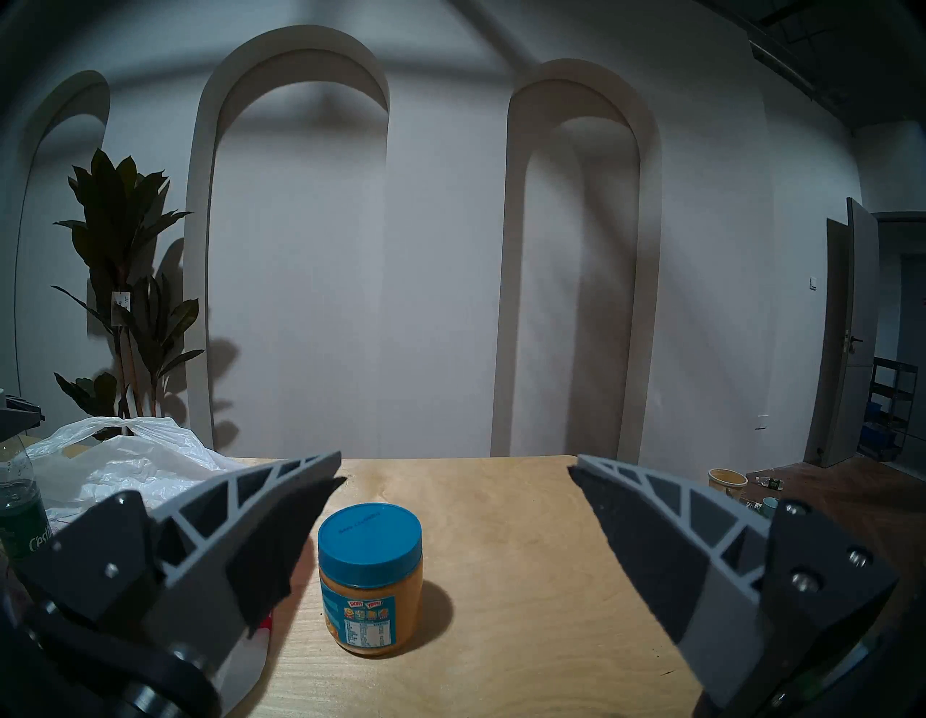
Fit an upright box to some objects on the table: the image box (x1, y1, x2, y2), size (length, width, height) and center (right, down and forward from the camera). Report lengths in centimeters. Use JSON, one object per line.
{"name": "peanut butter jar", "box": [318, 503, 423, 656], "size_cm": [6.9, 6.0, 9.0], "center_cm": [-6.7, 16.8, 24.4]}

